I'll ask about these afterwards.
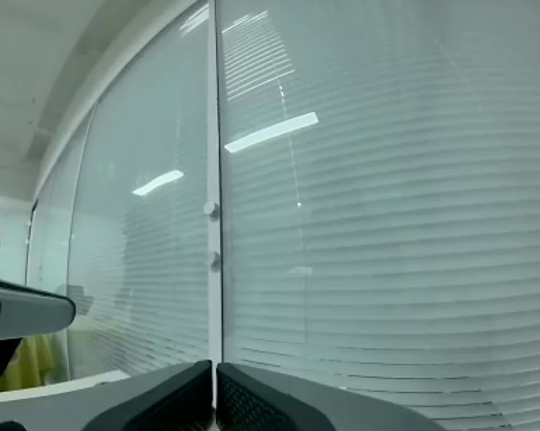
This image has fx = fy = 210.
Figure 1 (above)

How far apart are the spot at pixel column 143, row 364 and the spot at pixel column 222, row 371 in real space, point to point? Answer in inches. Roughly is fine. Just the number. 22
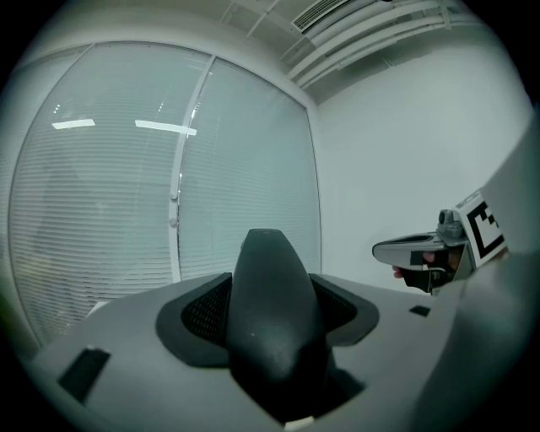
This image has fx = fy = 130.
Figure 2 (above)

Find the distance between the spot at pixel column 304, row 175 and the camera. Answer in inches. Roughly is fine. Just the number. 40
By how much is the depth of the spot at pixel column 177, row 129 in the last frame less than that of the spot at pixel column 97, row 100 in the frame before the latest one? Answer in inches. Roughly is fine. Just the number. 27
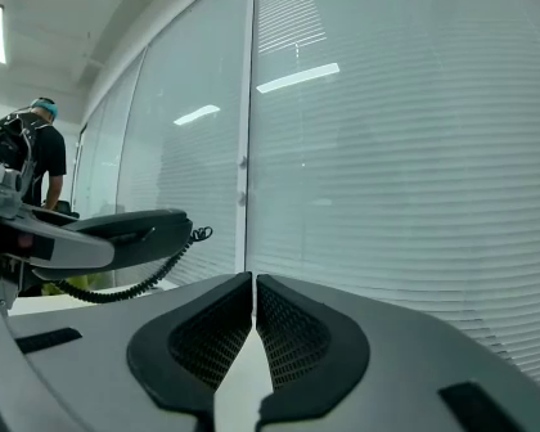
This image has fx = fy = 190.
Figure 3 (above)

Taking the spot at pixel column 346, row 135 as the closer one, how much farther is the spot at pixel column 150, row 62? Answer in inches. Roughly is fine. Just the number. 21
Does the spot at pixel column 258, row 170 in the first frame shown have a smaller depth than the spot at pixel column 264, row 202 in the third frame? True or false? True
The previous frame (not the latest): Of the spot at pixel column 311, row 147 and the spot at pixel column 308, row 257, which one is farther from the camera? spot at pixel column 311, row 147
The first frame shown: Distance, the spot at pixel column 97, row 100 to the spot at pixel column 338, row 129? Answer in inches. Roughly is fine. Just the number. 65
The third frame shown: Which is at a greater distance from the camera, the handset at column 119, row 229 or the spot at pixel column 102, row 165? spot at pixel column 102, row 165
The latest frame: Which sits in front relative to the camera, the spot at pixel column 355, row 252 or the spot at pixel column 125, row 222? spot at pixel column 125, row 222
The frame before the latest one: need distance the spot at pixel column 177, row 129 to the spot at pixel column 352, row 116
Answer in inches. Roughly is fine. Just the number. 64
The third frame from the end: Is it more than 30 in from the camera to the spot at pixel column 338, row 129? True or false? False
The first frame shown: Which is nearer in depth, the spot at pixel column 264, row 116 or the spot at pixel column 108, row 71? spot at pixel column 264, row 116
